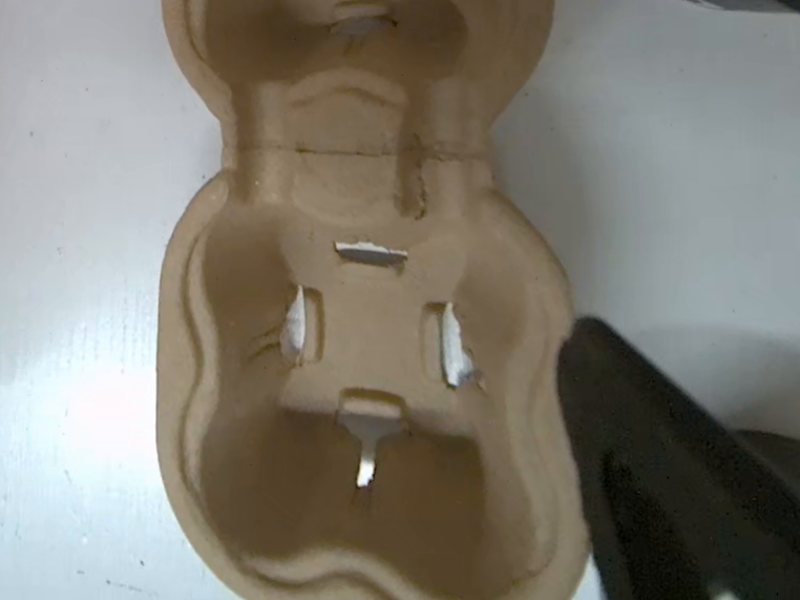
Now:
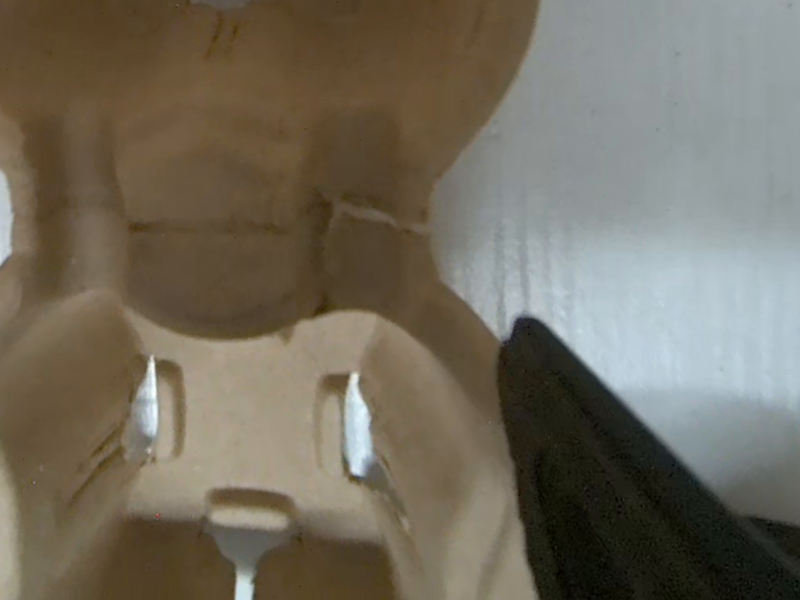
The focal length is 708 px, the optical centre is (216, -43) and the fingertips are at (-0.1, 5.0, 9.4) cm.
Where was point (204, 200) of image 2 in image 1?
[344, 138]
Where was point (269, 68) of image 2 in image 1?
[384, 63]
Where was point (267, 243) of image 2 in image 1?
[384, 164]
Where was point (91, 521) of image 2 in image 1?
[259, 389]
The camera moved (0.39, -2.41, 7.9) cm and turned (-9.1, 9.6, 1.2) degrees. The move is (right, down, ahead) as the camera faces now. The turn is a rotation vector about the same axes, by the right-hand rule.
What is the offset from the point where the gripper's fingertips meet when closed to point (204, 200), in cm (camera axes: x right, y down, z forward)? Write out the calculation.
Same point in image 1: (344, 138)
Lens distortion: small
Corrected for the turn = (344, 138) rotated by (9.1, -9.6, -1.2) degrees = (224, 18)
Parallax in y = 18 − 200 = -182 px
Pixels from centre = 18 − (-43) = 61 px
Depth = (focal length × move down − pixels from centre × move ahead) / parallax = (708 × (-2.41) − 61 × 7.9) / (-182) = (-1706.28 − 481.9) / (-182) = -2188.18 / (-182) = 12.0 cm
Right of the camera ≈ -0.2 cm
Down from the camera ≈ 3.9 cm
Offset = (right, down, depth) − fingertips = (-0.2, 3.9, 12.0) − (-0.1, 5.0, 9.4) = (-0.1, -1.1, 2.6) cm
Is that point where the fingertips would close? no
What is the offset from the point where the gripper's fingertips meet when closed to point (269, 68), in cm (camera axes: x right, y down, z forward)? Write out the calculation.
Same point in image 1: (384, 63)
Lens distortion: small
Corrected for the turn = (384, 63) rotated by (9.1, -9.6, -1.2) degrees = (262, -54)
Parallax in y = -54 − 68 = -122 px
Pixels from centre = -54 − (-43) = -11 px
Depth = (focal length × move down − pixels from centre × move ahead) / parallax = (708 × (-2.41) − (-11) × 7.9) / (-122) = (-1706.28 − (-86.9)) / (-122) = -1619.38 / (-122) = 13.3 cm
Right of the camera = (x − centre x) × depth / focal length = (269 − 216) × 13.3 / 708 = 1.0 cm
Down from the camera = (y − centre y) × depth / focal length = (68 − (-43)) × 13.3 / 708 = 2.1 cm
Offset = (right, down, depth) − fingertips = (1.0, 2.1, 13.3) − (-0.1, 5.0, 9.4) = (1.1, -2.9, 3.9) cm
Is that point where the fingertips would close? no
